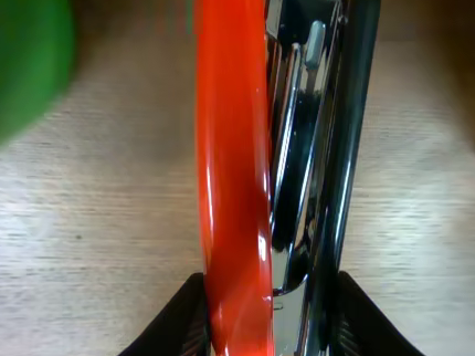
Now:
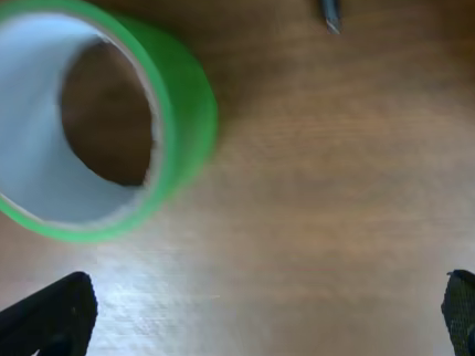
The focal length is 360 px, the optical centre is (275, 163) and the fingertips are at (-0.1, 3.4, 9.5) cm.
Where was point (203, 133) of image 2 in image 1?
[38, 68]
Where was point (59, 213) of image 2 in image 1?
out of view
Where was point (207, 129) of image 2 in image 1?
[44, 63]
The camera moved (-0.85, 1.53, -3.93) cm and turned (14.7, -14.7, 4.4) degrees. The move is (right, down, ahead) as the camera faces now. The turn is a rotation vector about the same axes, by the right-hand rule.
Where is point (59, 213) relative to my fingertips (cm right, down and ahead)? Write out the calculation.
In image 1: out of view, so can't triangulate
Estimated depth ≈ 14.6 cm
Right of the camera ≈ -8.9 cm
Down from the camera ≈ 2.1 cm
From the fingertips = (right, down, depth) - fingertips = (-8.9, 2.1, 14.6) - (-0.1, 3.4, 9.5) = (-8.8, -1.3, 5.1) cm
Between the fingers? no
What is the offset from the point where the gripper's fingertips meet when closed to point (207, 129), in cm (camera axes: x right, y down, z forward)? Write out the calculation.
In image 1: (44, 63)
Lens distortion: small
Without the rotation = (44, 63) rotated by (-14.7, 14.7, -4.4) degrees = (160, 176)
Shift in x = 160 - 207 = -47 px
Pixels from centre = 160 - 275 = -115 px
Depth = (focal length * move right - pixels from centre * move ahead) / shift = (360 * (-0.85) - (-115) * (-3.93)) / (-47) = (-306 - 451.95) / (-47) = -757.95 / (-47) = 16.1 cm
Right of the camera = (x - centre x) * depth / focal length = (207 - 275) * 16.1 / 360 = -3.0 cm
Down from the camera = (y - centre y) * depth / focal length = (129 - 163) * 16.1 / 360 = -1.5 cm
From the fingertips = (right, down, depth) - fingertips = (-3.0, -1.5, 16.1) - (-0.1, 3.4, 9.5) = (-2.9, -4.9, 6.6) cm
Between the fingers? no
